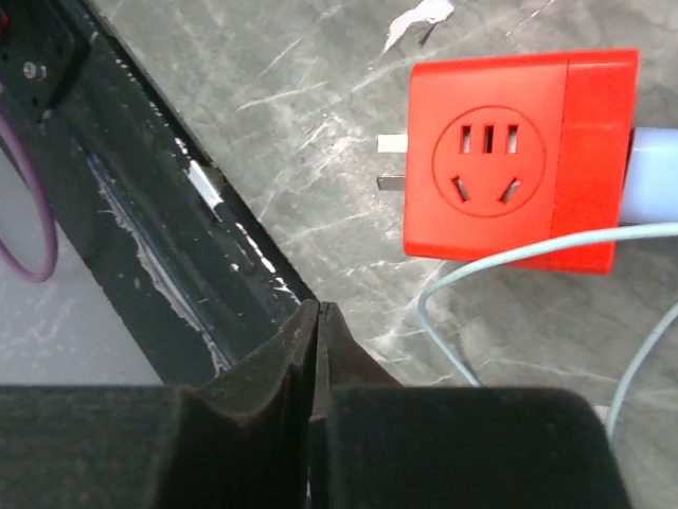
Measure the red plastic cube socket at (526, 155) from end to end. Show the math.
Actual span ≈ 5.7 cm
Edge pixels: (407, 155), (627, 155)
Apparent span = 627 − 407 = 220 px
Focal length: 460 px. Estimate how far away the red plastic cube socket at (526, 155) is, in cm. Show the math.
Distance from the camera = focal length × actual span / apparent span = 460 × 5.7 / 220 = 11.9 cm
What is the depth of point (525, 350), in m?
0.191
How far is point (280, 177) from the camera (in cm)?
23.2
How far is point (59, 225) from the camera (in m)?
0.312
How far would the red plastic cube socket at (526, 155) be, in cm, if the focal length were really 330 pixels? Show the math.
Distance from the camera = focal length × actual span / apparent span = 330 × 5.7 / 220 = 8.6 cm
